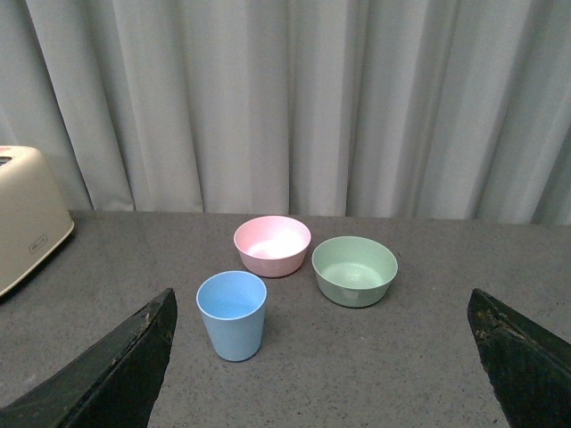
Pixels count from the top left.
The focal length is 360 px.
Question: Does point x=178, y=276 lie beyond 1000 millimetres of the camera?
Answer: No

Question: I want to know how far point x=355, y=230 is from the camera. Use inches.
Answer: 25.9

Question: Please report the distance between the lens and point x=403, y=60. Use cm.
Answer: 56.5

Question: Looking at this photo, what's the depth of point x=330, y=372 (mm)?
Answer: 398

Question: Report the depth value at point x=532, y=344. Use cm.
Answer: 7.6

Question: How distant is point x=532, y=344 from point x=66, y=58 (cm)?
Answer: 66.6

